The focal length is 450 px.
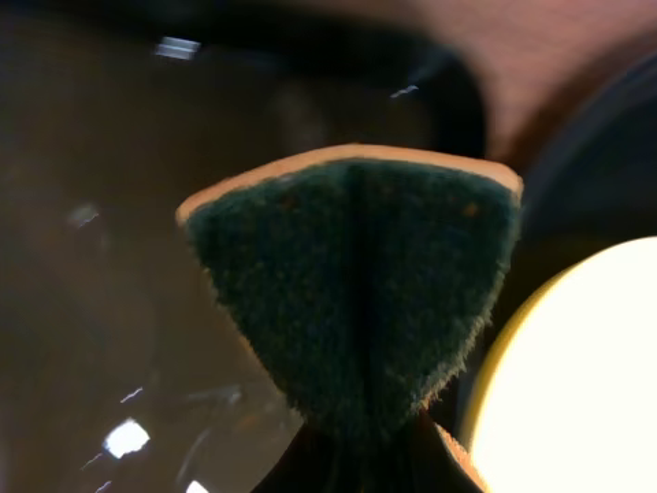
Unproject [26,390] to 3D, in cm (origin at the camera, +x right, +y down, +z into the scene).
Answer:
(-9.7, 4.7, 15.1)

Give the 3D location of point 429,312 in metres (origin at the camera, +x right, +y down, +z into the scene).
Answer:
(0.016, 0.011, 0.071)

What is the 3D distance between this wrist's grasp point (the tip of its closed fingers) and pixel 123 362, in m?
0.099

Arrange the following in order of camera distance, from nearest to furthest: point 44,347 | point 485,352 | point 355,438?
point 355,438 < point 44,347 < point 485,352

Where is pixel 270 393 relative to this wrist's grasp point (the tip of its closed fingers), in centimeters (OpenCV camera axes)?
(-2.9, 2.1, 7.4)

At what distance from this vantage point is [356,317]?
7.1cm

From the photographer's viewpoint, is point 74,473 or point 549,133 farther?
point 549,133

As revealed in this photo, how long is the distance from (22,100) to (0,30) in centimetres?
2.1

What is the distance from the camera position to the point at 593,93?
18.5 centimetres

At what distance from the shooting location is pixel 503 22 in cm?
18.4

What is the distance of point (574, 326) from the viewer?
0.624 feet

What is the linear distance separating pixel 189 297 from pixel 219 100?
0.228 feet

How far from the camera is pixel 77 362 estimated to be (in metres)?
0.154

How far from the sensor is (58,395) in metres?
0.153

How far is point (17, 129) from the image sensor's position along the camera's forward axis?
14.6 centimetres

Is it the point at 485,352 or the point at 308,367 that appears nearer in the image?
the point at 308,367

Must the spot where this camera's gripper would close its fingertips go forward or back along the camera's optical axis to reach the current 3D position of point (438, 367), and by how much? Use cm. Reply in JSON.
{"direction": "back", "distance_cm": 2.4}

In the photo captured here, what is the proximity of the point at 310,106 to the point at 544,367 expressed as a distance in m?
0.148

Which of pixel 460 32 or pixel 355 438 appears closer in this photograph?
pixel 355 438

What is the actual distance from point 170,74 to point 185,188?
1.50 inches

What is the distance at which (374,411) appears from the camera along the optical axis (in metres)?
0.070

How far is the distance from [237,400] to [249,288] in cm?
10.9

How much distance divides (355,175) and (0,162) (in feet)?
0.426

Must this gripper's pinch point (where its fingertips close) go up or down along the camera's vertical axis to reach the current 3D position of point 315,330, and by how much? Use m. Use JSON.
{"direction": "up", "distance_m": 0.021}

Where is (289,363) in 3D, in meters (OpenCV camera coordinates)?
(-0.006, 0.019, 0.071)

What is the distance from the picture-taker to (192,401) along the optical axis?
162 millimetres

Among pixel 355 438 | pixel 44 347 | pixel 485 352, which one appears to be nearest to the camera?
pixel 355 438
